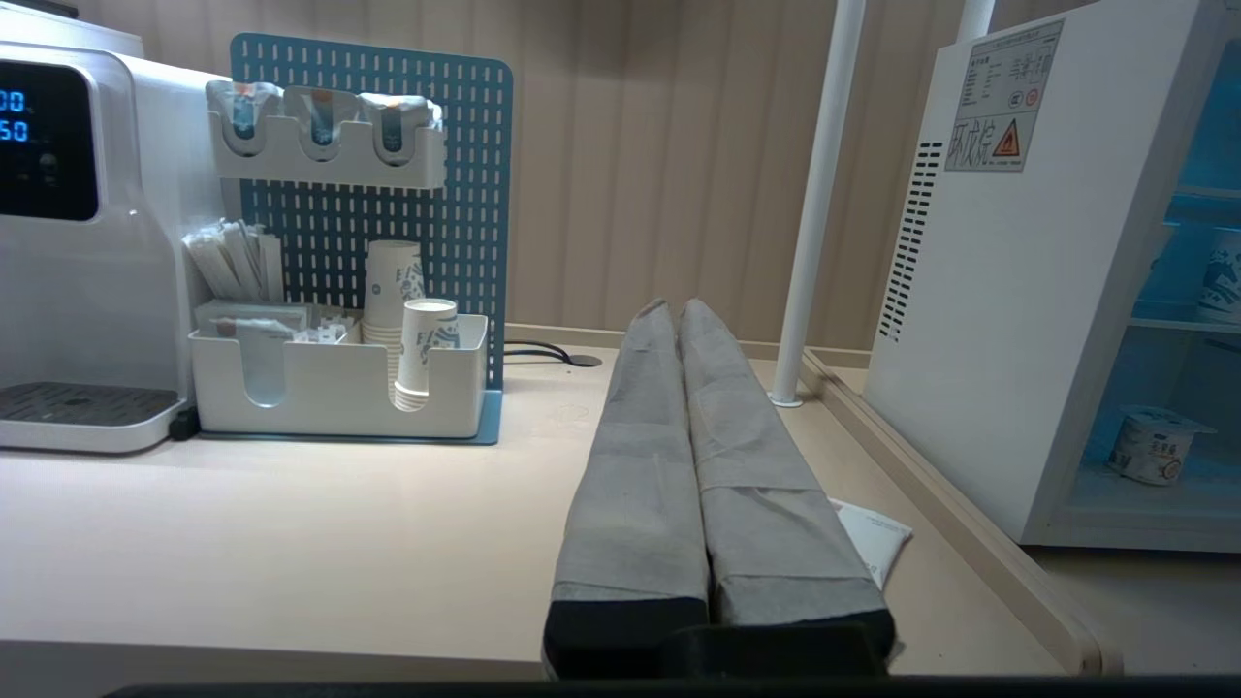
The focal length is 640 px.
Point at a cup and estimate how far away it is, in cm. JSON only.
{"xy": [429, 331], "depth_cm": 64.6}
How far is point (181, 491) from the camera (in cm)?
54.0
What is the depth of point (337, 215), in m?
0.712
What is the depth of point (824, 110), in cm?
77.0
